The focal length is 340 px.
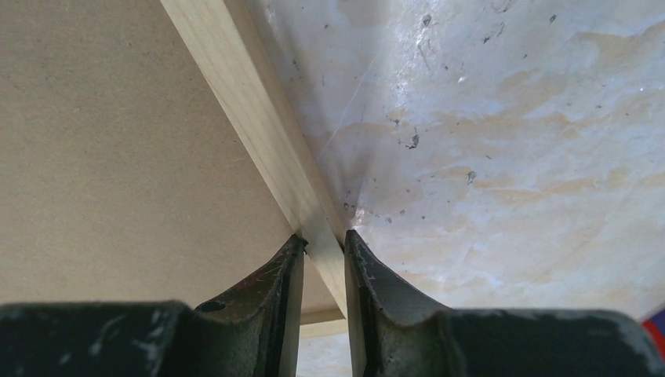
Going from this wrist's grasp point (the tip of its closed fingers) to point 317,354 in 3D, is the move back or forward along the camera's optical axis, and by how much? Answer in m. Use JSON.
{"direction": "forward", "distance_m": 0.097}

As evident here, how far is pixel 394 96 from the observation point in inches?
4.47

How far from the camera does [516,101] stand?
11.4 centimetres

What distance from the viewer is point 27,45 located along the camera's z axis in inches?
3.96

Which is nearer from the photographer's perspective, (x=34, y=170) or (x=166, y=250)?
(x=34, y=170)

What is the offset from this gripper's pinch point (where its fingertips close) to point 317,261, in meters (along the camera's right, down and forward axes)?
(-0.003, 0.012, 0.007)

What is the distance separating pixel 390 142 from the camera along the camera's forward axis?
12.5 cm

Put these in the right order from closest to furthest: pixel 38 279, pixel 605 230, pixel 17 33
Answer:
pixel 17 33 → pixel 605 230 → pixel 38 279

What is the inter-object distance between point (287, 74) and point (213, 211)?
68 mm

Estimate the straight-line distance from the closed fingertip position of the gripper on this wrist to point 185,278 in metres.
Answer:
0.081

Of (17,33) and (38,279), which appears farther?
(38,279)

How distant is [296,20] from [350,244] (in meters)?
0.078

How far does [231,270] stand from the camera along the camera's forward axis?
0.171 metres

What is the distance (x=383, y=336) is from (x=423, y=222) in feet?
0.345

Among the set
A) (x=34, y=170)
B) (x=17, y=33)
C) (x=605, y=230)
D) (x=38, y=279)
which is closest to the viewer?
(x=17, y=33)

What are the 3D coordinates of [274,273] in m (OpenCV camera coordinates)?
(-0.016, 0.023, 0.095)

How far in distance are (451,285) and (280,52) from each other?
148 mm

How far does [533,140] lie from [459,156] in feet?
0.087

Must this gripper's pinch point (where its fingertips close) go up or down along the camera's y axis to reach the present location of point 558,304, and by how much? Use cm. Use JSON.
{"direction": "down", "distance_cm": 4.6}

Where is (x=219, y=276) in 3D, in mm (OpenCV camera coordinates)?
(-58, 44, 174)

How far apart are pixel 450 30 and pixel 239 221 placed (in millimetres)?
108

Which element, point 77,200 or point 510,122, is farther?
point 77,200

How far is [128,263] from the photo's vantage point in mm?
166

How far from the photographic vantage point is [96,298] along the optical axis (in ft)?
0.613

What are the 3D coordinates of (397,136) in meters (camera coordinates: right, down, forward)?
(0.024, -0.020, 0.124)

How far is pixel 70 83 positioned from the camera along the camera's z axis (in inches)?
4.25

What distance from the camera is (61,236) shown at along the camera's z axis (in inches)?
6.08
